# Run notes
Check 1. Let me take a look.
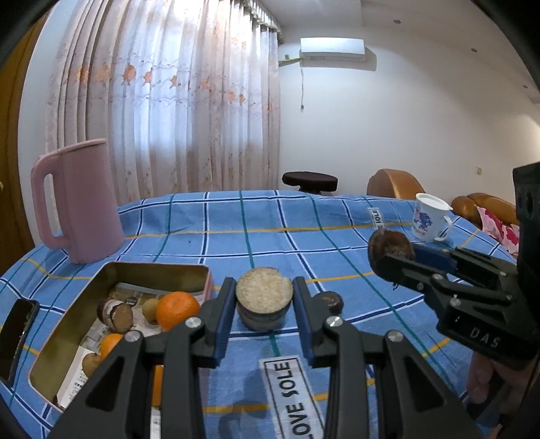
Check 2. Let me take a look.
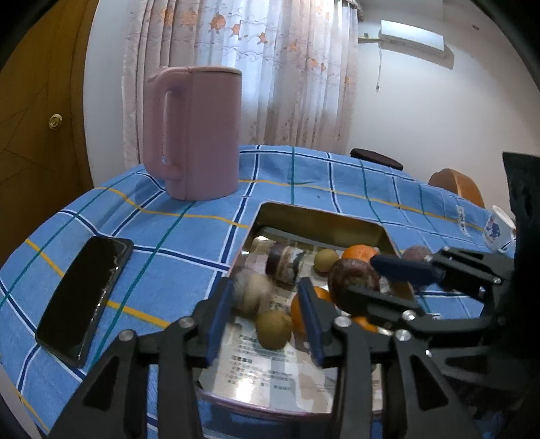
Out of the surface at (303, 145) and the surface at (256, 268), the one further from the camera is the surface at (303, 145).
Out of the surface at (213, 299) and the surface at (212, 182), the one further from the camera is the surface at (212, 182).
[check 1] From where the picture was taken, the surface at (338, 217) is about 0.43 m away.
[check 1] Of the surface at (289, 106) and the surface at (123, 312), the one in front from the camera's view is the surface at (123, 312).
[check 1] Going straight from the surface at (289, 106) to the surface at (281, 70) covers 0.54 m.
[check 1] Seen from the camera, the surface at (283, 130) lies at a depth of 2.40 m.
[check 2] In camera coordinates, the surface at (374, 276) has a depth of 0.13 m.
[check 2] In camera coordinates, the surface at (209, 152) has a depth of 0.29 m.
